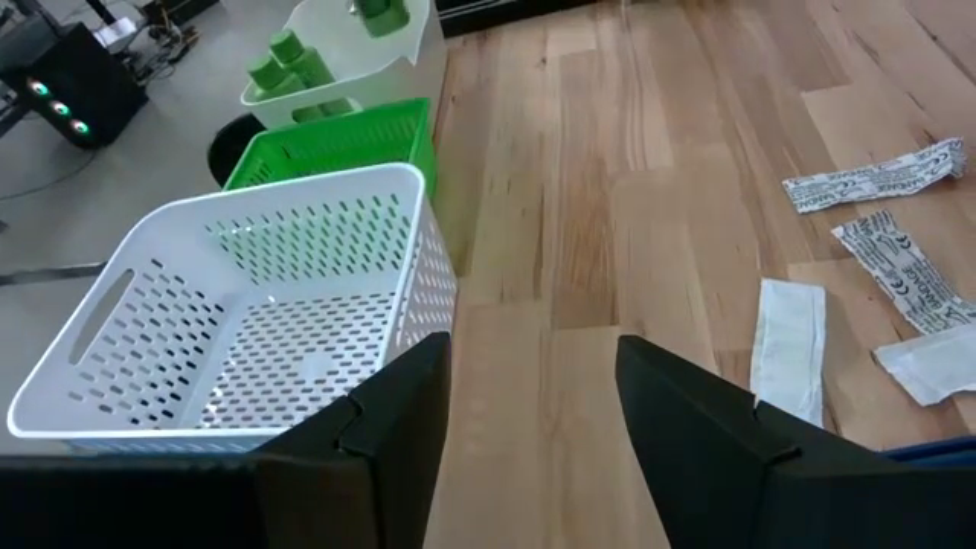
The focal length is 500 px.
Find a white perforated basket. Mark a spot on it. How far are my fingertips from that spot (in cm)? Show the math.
Where the fingertips would meet: at (536, 364), depth ≈ 11.0 cm
White perforated basket: at (229, 305), depth ≈ 34.7 cm
Forward = object depth - fingertip depth = 34.7 - 11.0 = 23.7 cm
Right of the fingertips ≈ -19.5 cm
Down from the fingertips ≈ 0.0 cm
Total distance = √(forward² + right² + down²) = √(23.7² + (-19.5)² + 0.0²) = 30.7 cm
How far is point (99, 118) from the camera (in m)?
2.77
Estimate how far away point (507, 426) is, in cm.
25.0
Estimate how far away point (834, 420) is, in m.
0.21
